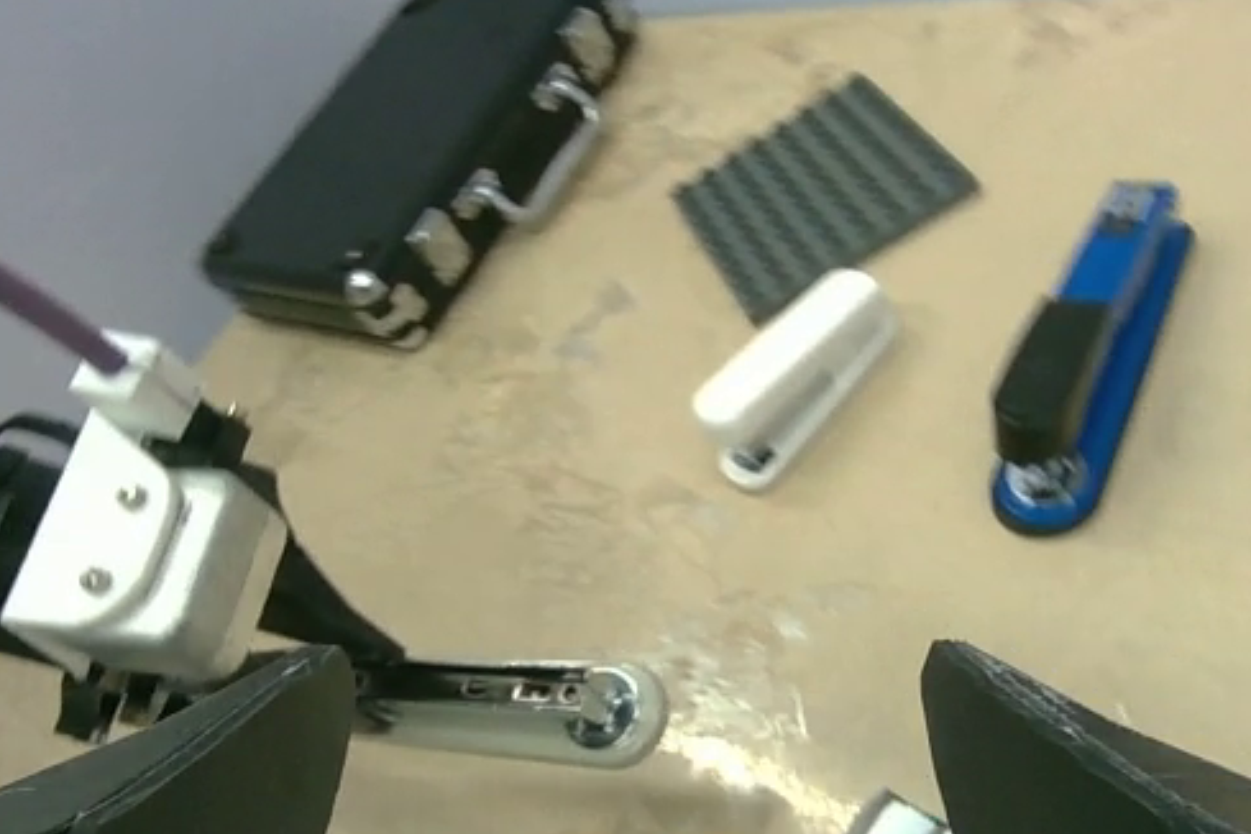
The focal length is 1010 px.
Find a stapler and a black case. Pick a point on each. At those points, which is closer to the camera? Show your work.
Stapler: pixel (1068, 390), depth ~ 34.1 cm
Black case: pixel (459, 121), depth ~ 63.2 cm
Depths: 34.1 < 63.2
Closer: stapler
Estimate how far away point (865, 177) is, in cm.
51.6
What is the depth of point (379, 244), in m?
0.595
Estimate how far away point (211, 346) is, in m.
0.754
